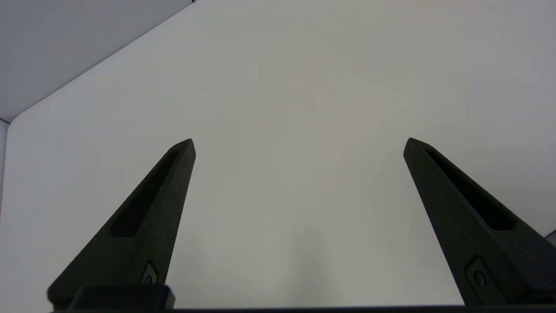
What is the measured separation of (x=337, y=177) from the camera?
278 millimetres

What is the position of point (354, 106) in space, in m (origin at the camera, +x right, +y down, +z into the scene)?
(0.080, -0.060, 0.309)

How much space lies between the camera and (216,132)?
1.147 feet

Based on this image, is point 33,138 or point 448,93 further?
point 33,138

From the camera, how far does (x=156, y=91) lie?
16.51 inches

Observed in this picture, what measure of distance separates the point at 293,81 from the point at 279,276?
227 mm

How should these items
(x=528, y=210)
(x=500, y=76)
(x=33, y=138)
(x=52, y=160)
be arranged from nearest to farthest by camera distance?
(x=528, y=210)
(x=500, y=76)
(x=52, y=160)
(x=33, y=138)

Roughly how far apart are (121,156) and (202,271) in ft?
0.684

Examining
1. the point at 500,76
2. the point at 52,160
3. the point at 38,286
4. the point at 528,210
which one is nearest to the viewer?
the point at 528,210

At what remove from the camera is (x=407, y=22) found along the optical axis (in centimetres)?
34.1

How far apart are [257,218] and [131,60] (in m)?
0.377

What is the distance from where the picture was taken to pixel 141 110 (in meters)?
0.410

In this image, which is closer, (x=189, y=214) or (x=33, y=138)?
(x=189, y=214)

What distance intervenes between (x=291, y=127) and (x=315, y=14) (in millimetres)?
189

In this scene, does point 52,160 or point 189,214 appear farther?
point 52,160

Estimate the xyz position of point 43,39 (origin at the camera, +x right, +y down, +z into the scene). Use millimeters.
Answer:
(-378, -190, 439)

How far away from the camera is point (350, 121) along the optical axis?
30.2 cm

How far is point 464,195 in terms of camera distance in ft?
0.297

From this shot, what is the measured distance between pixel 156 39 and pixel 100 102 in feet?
0.464

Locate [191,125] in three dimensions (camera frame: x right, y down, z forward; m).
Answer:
(-0.119, -0.046, 0.367)

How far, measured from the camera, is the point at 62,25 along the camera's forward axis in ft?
1.435

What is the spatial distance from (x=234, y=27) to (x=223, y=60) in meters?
0.069

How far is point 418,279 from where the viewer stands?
8.71 inches
